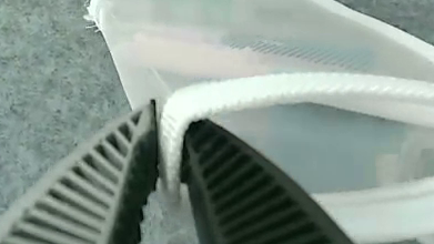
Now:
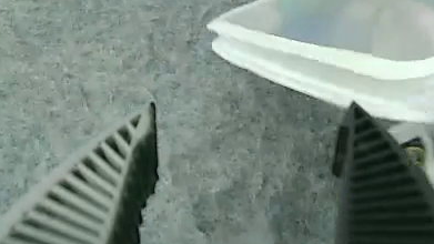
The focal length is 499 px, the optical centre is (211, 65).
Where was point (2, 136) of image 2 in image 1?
[72, 87]
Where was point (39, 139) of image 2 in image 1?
[109, 101]
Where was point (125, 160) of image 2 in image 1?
on the gripper
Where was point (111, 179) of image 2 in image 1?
on the gripper
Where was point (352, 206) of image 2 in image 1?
on the gripper
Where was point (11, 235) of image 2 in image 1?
on the gripper
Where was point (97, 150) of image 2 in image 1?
on the gripper
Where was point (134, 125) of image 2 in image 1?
on the gripper
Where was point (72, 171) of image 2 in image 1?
on the gripper
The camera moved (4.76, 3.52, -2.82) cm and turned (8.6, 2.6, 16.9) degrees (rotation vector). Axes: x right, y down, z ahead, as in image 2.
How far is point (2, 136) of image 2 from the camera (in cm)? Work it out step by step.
Match in image 1: (72, 87)
Lens distortion: small
With the camera's turn undone = (72, 87) rotated by (-8.6, -2.6, -16.9) degrees = (68, 208)
Parallax in y = 208 - 136 = 72 px
Pixels from centre = 208 - 65 = 143 px
Depth = (focal length * move down - pixels from centre * move ahead) / parallax = (499 * 3.52 - 143 * (-2.82)) / 72 = (1756.48 - (-403.26)) / 72 = 2159.74 / 72 = 30.0 cm
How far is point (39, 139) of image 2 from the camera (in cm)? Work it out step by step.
Match in image 1: (109, 101)
Lens distortion: small
With the camera's turn undone = (109, 101) rotated by (-8.6, -2.6, -16.9) degrees = (109, 210)
Parallax in y = 210 - 139 = 71 px
Pixels from centre = 210 - 65 = 145 px
Depth = (focal length * move down - pixels from centre * move ahead) / parallax = (499 * 3.52 - 145 * (-2.82)) / 71 = (1756.48 - (-408.9)) / 71 = 2165.38 / 71 = 30.5 cm
